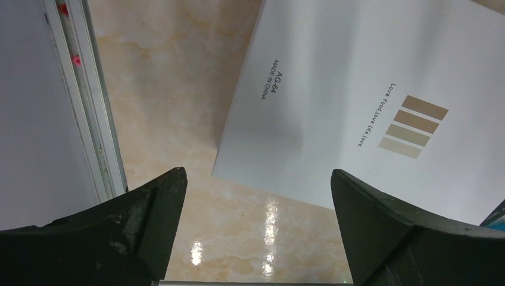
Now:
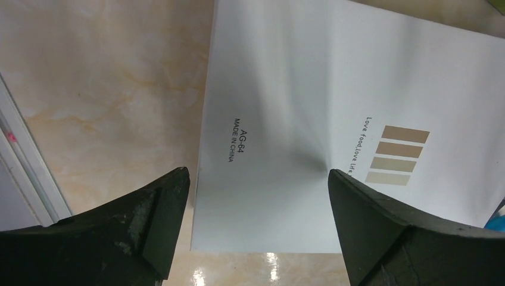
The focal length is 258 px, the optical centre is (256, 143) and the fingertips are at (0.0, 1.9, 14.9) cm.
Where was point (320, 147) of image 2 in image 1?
[342, 101]
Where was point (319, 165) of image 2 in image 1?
[338, 118]
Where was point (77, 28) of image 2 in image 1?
out of view
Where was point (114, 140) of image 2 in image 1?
[163, 71]
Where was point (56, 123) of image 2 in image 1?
[120, 46]
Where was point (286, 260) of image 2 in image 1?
[290, 219]
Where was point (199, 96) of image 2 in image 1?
[244, 44]
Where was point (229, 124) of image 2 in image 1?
[269, 63]
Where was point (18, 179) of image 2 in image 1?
[72, 98]
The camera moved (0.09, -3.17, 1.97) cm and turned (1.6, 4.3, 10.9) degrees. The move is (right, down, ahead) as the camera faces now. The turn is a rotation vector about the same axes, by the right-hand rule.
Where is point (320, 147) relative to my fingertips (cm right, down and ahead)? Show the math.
In image 1: (342, 101)
Lens distortion: small
Corrected for the turn = (342, 101) rotated by (-1.6, -4.3, -10.9) degrees = (312, 96)
Parallax in y = 96 - 147 = -51 px
Pixels from centre = 96 - 143 = -47 px
Depth = (focal length * move down - pixels from centre * move ahead) / parallax = (258 * (-3.17) - (-47) * 1.97) / (-51) = (-817.86 - (-92.59)) / (-51) = -725.27 / (-51) = 14.2 cm
Right of the camera = (x - centre x) * depth / focal length = (320 - 256) * 14.2 / 258 = 3.5 cm
Down from the camera = (y - centre y) * depth / focal length = (147 - 143) * 14.2 / 258 = 0.2 cm
Offset = (right, down, depth) - fingertips = (3.5, 0.2, 14.2) - (0.0, 1.9, 14.9) = (3.5, -1.7, -0.7) cm
Between the fingers? maybe
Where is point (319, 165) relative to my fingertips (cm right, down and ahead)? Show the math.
In image 1: (338, 118)
Lens distortion: small
Corrected for the turn = (338, 118) rotated by (-1.6, -4.3, -10.9) degrees = (312, 113)
Parallax in y = 113 - 165 = -52 px
Pixels from centre = 113 - 143 = -30 px
Depth = (focal length * move down - pixels from centre * move ahead) / parallax = (258 * (-3.17) - (-30) * 1.97) / (-52) = (-817.86 - (-59.1)) / (-52) = -758.76 / (-52) = 14.6 cm
Right of the camera = (x - centre x) * depth / focal length = (319 - 256) * 14.6 / 258 = 3.6 cm
Down from the camera = (y - centre y) * depth / focal length = (165 - 143) * 14.6 / 258 = 1.2 cm
Offset = (right, down, depth) - fingertips = (3.6, 1.2, 14.6) - (0.0, 1.9, 14.9) = (3.6, -0.7, -0.3) cm
Between the fingers? maybe
